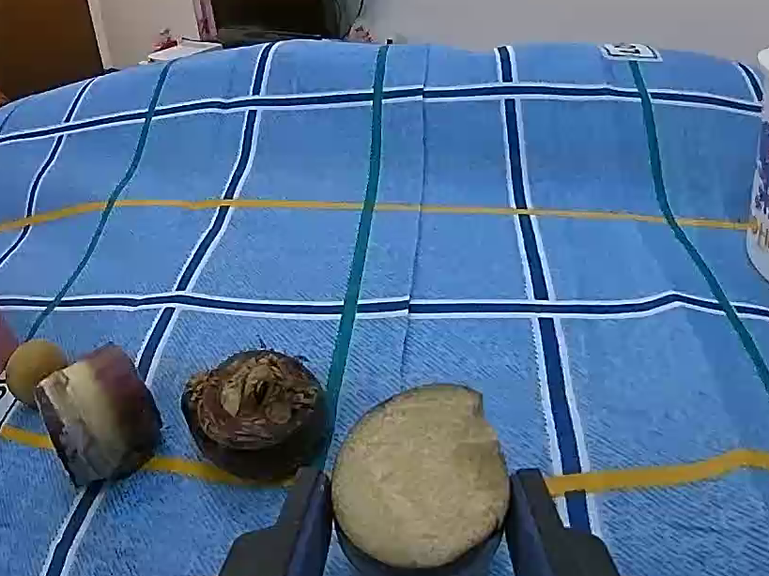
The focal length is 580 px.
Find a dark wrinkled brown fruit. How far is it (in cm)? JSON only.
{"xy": [258, 416], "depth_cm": 16.2}
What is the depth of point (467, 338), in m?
0.209
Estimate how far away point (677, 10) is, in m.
0.971
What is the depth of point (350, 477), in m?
0.112
